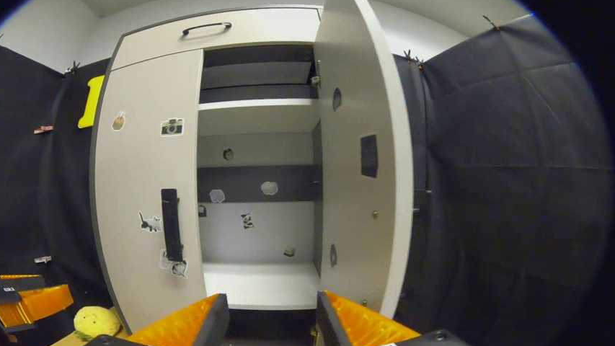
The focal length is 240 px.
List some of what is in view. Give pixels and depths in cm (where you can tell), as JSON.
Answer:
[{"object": "handle", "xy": [171, 224], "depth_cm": 26.9}, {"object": "plush toy", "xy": [96, 322]}]

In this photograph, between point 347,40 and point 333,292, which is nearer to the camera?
point 347,40

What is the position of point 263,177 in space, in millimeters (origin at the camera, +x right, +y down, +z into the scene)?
(-112, 13, 582)

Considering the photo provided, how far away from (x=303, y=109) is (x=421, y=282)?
2.733 feet

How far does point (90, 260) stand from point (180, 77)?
0.879 meters

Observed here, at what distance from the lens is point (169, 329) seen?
0.074 m

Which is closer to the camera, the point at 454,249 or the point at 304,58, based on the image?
the point at 304,58

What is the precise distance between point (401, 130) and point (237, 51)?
36.4 cm

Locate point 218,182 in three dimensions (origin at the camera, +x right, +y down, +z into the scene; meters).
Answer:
(-0.229, 0.024, 0.567)

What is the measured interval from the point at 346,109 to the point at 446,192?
696 mm

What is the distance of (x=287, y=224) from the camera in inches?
22.80

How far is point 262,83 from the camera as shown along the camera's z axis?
0.586 meters

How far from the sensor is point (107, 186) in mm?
278

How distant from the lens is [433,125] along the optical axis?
2.654 ft

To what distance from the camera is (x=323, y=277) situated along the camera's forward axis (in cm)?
33.4

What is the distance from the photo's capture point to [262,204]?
0.576m

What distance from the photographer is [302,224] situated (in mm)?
583

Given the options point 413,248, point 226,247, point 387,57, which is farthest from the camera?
point 413,248
